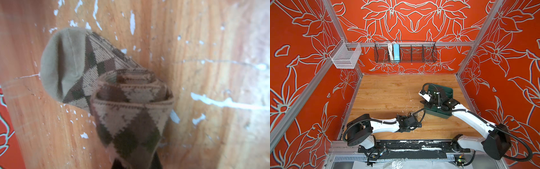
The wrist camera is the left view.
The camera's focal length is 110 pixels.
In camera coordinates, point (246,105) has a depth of 6 cm.
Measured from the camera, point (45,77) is 13 cm away.
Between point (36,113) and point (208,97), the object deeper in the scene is point (36,113).
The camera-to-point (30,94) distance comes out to 26 cm.
